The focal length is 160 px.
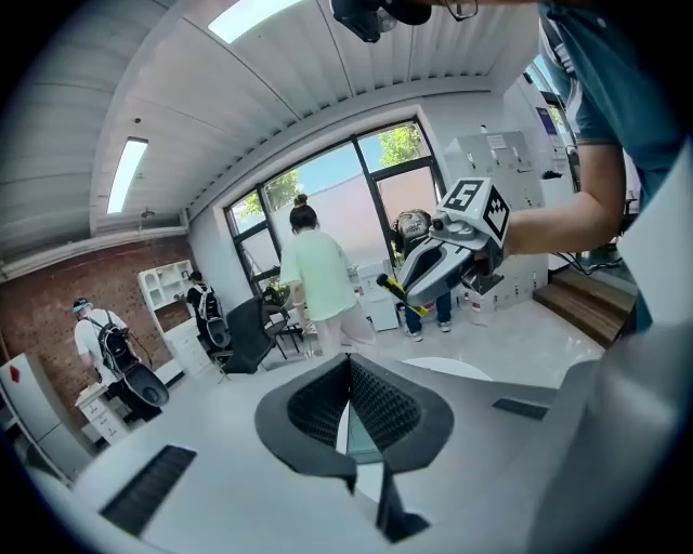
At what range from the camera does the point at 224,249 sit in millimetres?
2842

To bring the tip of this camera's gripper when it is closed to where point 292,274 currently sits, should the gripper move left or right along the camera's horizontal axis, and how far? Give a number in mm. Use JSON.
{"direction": "left", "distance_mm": 316}

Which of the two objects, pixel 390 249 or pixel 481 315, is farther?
pixel 390 249

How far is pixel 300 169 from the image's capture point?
250.9 centimetres

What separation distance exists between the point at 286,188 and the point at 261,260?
1.513 metres

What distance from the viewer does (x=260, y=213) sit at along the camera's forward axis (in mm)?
2870

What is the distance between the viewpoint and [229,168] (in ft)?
7.339

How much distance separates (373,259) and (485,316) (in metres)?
1.787

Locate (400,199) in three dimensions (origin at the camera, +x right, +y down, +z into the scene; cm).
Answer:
(84.9, -114.3, 237.8)

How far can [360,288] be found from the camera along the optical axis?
2760 millimetres

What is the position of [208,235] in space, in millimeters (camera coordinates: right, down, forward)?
(-2926, -787, 2838)

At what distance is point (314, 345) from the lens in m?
2.238

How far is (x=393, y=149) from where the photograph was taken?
2.157 meters

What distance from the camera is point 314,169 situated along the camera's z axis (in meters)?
2.468

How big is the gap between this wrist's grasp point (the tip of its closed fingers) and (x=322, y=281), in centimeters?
88.0

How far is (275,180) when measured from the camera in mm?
2634

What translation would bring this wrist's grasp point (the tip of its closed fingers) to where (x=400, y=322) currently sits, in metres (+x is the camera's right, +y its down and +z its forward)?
(0.743, 0.654, 2.045)

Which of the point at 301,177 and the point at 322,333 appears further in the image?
the point at 301,177

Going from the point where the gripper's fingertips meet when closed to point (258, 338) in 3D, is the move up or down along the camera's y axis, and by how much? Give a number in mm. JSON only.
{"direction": "down", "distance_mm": 626}

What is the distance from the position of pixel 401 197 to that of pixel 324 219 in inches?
51.05

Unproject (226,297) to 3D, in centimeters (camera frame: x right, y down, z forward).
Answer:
(-265.3, 55.5, 315.8)

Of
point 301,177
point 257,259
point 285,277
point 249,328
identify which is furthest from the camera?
point 257,259

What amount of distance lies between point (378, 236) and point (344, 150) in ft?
4.962

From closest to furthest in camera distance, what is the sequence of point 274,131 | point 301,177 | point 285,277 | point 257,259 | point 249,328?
1. point 285,277
2. point 249,328
3. point 274,131
4. point 301,177
5. point 257,259

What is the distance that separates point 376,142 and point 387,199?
962 millimetres

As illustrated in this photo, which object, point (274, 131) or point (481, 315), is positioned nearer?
point (481, 315)

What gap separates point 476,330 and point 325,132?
3264 millimetres
